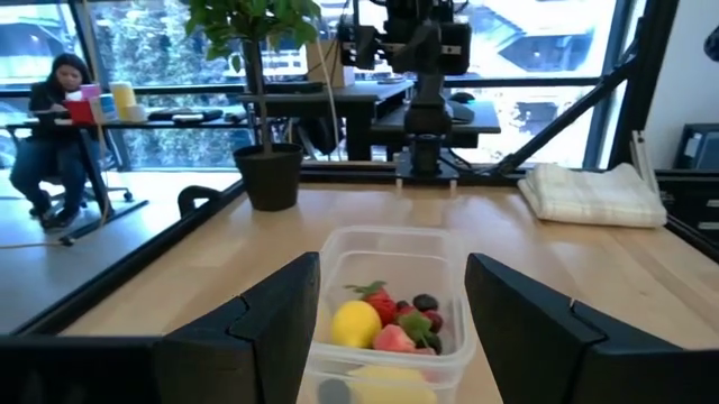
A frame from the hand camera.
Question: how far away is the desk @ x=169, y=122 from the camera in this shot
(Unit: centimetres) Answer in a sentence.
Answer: The distance between the lens and the desk @ x=169, y=122 is 165.0 cm.

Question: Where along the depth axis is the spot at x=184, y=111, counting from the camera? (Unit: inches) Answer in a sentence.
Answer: The range from the camera to the spot at x=184, y=111 is 70.3 in.

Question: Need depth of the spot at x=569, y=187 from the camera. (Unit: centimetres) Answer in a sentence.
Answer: Measured from the camera, the spot at x=569, y=187 is 57.1 cm away.

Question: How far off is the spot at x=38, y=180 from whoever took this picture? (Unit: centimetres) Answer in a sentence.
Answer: Relative to the camera, the spot at x=38, y=180 sits at a depth of 212.3 cm.

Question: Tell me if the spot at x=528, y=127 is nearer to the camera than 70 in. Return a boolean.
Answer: false

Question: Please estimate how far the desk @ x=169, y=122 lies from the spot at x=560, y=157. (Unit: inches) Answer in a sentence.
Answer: The actual distance between the desk @ x=169, y=122 and the spot at x=560, y=157 is close to 107.3 in.

